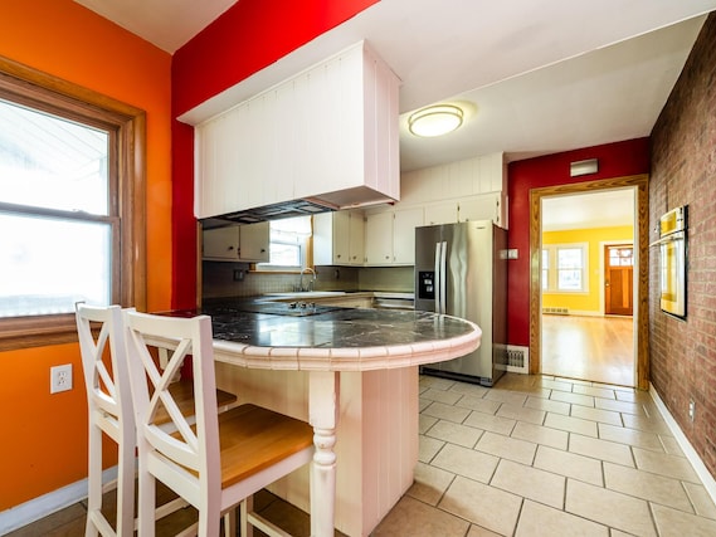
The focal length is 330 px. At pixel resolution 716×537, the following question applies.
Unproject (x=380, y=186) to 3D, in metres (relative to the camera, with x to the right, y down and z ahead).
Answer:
(0.11, -0.41, 1.62)

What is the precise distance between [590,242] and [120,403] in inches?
436

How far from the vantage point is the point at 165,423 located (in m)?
1.21

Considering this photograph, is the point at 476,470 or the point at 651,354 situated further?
the point at 651,354

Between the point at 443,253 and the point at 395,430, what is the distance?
2.46m

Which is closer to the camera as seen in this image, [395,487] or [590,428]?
[395,487]

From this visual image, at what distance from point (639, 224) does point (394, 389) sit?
3.42 meters

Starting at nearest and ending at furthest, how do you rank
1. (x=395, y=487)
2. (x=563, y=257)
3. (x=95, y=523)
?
1. (x=95, y=523)
2. (x=395, y=487)
3. (x=563, y=257)

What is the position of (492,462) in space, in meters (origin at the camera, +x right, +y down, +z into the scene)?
(0.83, 1.21, 2.08)

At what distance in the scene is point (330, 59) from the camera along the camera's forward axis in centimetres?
156

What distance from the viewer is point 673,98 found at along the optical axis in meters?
2.61

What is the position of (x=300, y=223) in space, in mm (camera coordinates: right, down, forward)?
(-761, -587, 4159)

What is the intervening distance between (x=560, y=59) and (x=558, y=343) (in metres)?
5.19

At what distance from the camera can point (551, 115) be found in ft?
9.67

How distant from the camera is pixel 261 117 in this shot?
1.86 meters

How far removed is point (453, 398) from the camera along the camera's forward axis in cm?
316

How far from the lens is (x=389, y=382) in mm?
1546

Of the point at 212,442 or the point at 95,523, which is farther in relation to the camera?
the point at 95,523

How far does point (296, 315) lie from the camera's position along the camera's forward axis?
185cm

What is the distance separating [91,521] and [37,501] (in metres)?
0.56

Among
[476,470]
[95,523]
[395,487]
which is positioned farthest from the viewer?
[476,470]

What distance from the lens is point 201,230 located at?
231 cm

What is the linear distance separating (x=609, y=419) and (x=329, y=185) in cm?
295
